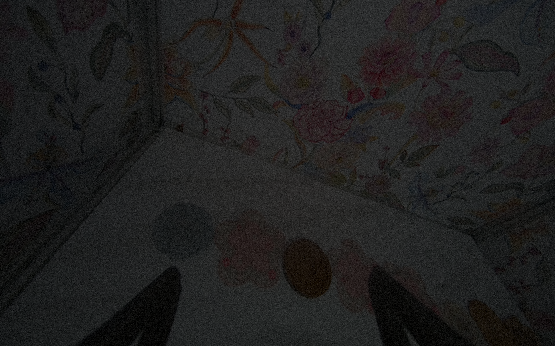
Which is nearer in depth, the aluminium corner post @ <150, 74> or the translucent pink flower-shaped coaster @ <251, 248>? The translucent pink flower-shaped coaster
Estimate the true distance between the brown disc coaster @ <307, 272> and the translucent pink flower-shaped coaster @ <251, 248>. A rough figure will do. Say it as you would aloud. Twelve centimetres
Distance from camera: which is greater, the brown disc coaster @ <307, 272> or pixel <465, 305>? Pixel <465, 305>
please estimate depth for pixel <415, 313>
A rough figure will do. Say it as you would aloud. Seven centimetres
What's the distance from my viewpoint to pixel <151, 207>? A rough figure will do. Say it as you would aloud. Thirty-eight centimetres
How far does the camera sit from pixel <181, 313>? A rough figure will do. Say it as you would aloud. Thirty centimetres
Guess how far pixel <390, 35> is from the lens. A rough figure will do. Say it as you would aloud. Forty-one centimetres
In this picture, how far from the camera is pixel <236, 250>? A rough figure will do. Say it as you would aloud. Thirty-nine centimetres
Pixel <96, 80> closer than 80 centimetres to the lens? Yes
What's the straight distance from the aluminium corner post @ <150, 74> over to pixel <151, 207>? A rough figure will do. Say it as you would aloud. Thirty-one centimetres
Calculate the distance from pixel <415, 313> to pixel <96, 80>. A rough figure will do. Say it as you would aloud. Fifty-one centimetres
